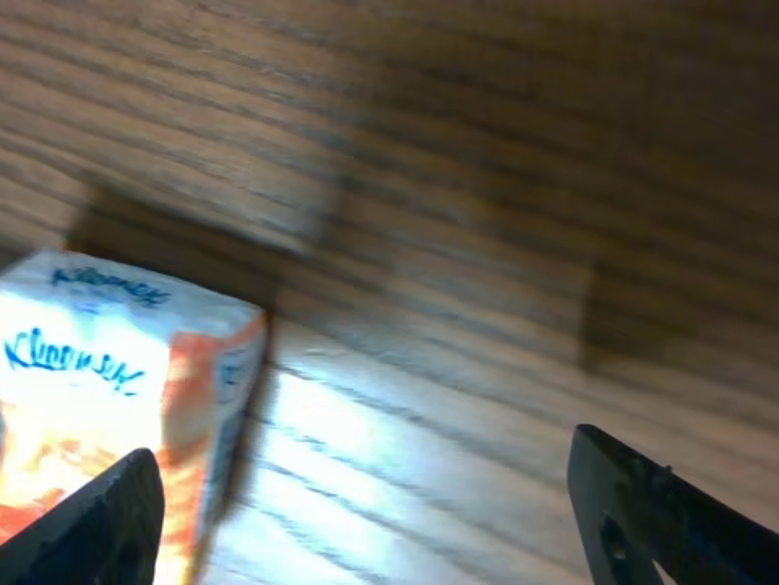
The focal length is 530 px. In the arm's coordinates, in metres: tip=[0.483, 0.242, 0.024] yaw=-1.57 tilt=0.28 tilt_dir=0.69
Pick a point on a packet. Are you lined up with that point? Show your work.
Packet: at (124, 348)
Going straight down, the gripper lands at: (371, 415)
Error right in the picture ~ -0.040 m
Error up in the picture ~ 0.023 m
Picture right, in the arm's axes = (cos(yaw), sin(yaw)) = (cos(-1.57), sin(-1.57)) = (0.001, -1.000)
Picture up, in the arm's axes = (-sin(yaw), cos(yaw)) = (1.000, 0.001)
Move = error right * picture right + error up * picture up = -0.040 * (0.001, -1.000) + 0.023 * (1.000, 0.001) = (0.023, 0.040) m
Goal = tip + move = (0.483, 0.242) + (0.023, 0.040) = (0.506, 0.282) m
Length of the move = sqrt(0.023**2 + 0.040**2) = 0.046 m
Lined up (within 0.02 m)? 0.046 >= 0.02, so no
